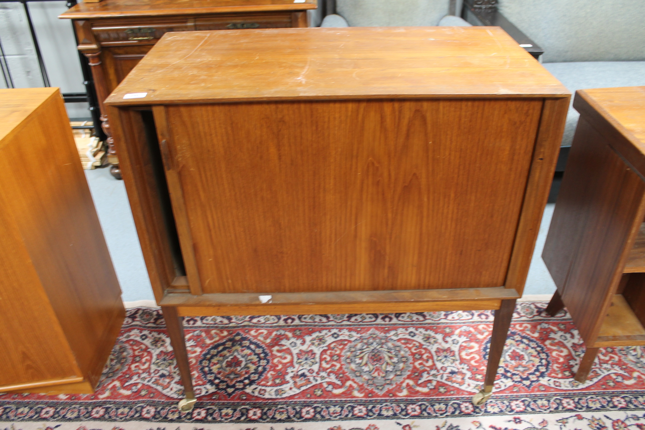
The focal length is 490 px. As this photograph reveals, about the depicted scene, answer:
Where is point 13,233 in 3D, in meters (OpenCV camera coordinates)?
(-0.68, 0.04, 1.06)

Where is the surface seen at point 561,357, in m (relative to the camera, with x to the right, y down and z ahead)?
(0.72, 0.43, 1.47)

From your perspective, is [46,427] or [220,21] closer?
[46,427]

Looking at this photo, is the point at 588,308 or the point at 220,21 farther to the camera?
the point at 220,21

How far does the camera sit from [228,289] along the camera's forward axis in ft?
3.61

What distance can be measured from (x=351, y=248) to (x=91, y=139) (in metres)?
2.01

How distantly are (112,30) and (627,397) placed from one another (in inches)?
86.9

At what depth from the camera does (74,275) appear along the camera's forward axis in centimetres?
130

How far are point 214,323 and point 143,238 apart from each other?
703 mm

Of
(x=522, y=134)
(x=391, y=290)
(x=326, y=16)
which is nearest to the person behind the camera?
(x=522, y=134)

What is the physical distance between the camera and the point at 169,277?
1.10 m

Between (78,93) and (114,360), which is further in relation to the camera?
(78,93)

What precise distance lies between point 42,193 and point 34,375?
0.52m

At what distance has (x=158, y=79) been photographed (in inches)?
37.2

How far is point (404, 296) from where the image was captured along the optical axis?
1089mm

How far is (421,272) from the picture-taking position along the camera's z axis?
3.52 feet

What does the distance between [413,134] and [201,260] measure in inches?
20.4

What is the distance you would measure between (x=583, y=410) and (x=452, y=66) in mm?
996

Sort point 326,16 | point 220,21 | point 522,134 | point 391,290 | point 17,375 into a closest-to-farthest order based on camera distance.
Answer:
point 522,134 → point 391,290 → point 17,375 → point 220,21 → point 326,16

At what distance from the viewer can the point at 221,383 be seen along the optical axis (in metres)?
1.42

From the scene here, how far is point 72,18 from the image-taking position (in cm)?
194

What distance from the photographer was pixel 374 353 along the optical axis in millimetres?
1489

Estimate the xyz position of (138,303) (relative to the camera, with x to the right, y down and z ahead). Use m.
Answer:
(-0.64, 0.31, 1.69)
